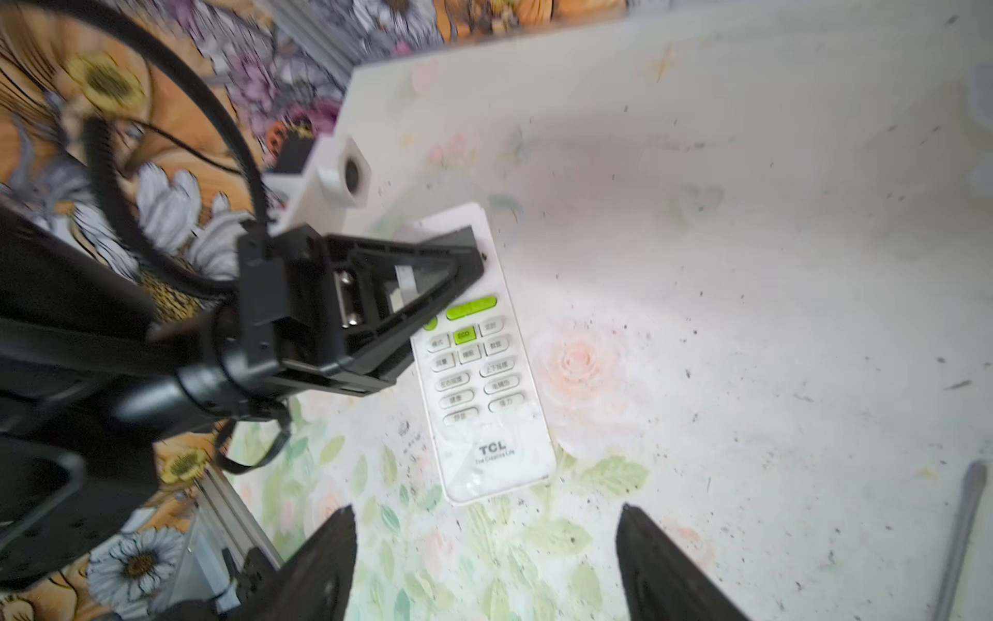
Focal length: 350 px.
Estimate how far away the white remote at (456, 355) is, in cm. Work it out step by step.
Real size ≈ 5.4 cm
Endpoints: (417, 367), (521, 338)
Size in the image = √((521 − 417)² + (367 − 338)²) = 108 px
Distance from the camera = focal length × real size ÷ size in the image = 350 × 5.4 ÷ 108 = 17.5 cm
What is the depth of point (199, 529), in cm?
60.5
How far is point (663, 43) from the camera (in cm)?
32.5
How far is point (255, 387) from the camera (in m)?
0.163
